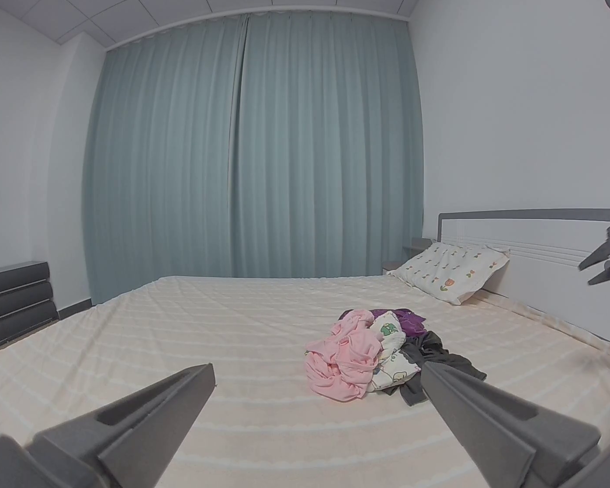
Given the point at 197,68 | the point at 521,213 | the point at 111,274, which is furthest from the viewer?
the point at 111,274

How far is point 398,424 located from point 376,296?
770mm

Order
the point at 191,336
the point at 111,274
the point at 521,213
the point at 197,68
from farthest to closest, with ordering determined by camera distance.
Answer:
1. the point at 111,274
2. the point at 197,68
3. the point at 521,213
4. the point at 191,336

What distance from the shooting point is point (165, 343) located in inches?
24.22

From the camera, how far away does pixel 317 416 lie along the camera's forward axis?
1.208ft

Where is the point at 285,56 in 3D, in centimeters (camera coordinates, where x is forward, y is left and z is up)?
(170.5, 19.1, 169.3)

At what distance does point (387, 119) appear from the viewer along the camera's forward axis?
5.769ft

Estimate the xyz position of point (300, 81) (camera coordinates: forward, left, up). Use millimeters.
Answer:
(1729, 52, 1408)

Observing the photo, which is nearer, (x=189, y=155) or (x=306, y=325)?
(x=306, y=325)

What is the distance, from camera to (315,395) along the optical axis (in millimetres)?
428

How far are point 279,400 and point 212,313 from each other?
0.569m

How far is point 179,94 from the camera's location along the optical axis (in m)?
1.721

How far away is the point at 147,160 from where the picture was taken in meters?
1.772

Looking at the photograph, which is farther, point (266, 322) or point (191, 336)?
point (266, 322)

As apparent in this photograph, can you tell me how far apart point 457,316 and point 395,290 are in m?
0.422

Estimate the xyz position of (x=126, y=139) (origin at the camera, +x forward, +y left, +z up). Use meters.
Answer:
(1.749, 1.711, 1.021)

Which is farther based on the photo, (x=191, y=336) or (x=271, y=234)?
(x=271, y=234)

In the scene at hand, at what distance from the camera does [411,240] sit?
1.880m

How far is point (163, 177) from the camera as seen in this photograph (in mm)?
1790

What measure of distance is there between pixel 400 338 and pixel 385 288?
754mm

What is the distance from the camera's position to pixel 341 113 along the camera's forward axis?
1751 mm

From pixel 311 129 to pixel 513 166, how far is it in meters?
1.451

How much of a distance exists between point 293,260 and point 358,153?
1035mm
